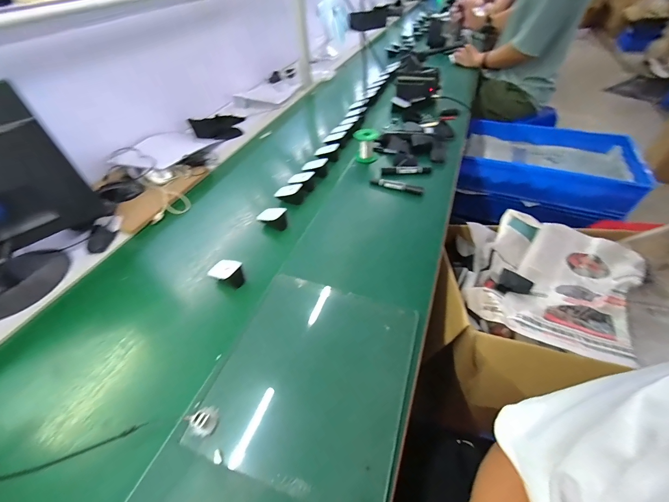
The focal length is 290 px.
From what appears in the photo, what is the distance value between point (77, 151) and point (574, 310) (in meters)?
1.261

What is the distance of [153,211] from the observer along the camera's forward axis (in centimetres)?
72.7

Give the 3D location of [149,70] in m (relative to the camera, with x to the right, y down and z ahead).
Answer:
(-0.607, -0.591, 0.953)

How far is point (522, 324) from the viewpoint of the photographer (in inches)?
21.55

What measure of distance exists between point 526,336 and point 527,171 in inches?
29.22

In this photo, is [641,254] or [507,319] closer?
[507,319]

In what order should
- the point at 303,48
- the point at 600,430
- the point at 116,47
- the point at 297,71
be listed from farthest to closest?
the point at 297,71 → the point at 303,48 → the point at 116,47 → the point at 600,430

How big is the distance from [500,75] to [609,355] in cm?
130.6

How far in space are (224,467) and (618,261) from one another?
0.871 metres

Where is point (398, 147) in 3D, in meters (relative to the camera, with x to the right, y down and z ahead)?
(0.194, -0.311, 0.877)

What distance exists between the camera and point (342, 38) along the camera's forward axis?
155.7 cm

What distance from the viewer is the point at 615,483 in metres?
0.191

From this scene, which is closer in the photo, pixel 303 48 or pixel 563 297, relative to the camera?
pixel 563 297

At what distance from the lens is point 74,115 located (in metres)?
0.804

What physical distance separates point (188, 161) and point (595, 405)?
946mm

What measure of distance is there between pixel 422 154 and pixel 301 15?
797 millimetres

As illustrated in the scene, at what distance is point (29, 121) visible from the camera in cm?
52.7

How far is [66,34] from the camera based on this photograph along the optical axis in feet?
2.567

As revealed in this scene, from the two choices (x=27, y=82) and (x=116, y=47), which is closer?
(x=27, y=82)

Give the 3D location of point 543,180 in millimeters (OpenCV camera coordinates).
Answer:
(739, -249, 1026)

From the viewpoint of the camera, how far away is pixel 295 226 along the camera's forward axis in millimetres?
717

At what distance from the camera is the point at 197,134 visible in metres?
1.022

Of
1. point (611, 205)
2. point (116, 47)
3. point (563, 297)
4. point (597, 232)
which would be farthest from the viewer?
point (611, 205)
